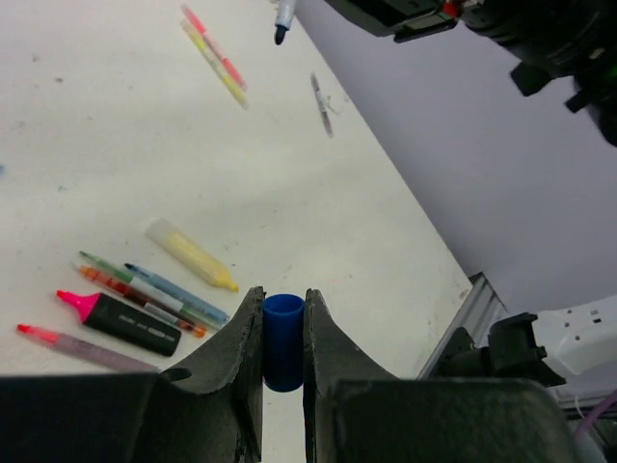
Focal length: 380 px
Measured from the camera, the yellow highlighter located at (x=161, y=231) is 14.1 in away.
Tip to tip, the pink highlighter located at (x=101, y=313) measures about 3.8 in.
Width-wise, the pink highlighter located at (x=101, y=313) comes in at 1.0 in.
